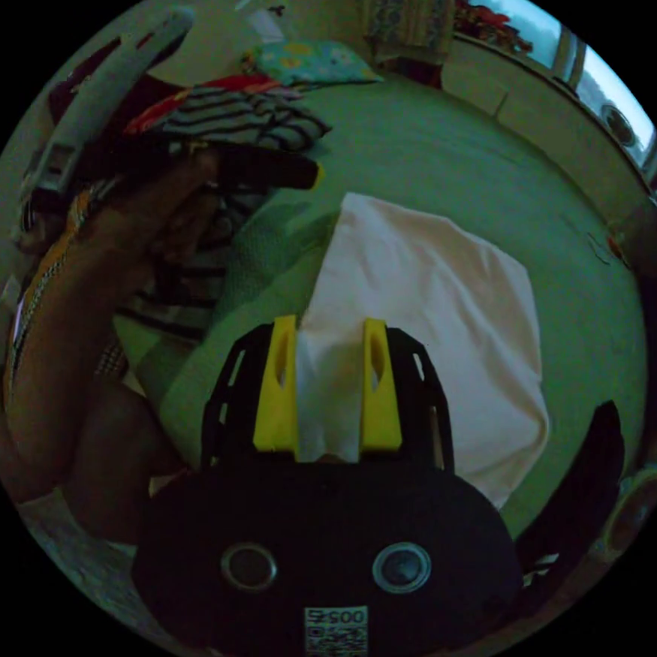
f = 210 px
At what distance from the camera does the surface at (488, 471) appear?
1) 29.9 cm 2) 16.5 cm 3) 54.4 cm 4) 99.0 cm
2
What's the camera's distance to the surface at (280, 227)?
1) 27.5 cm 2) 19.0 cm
1
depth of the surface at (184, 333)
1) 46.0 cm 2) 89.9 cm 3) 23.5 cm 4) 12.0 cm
3
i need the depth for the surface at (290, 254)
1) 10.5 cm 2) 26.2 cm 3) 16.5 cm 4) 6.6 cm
2
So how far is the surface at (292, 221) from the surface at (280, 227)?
1.9 cm.
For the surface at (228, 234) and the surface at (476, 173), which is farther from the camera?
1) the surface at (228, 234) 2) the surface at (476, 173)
2
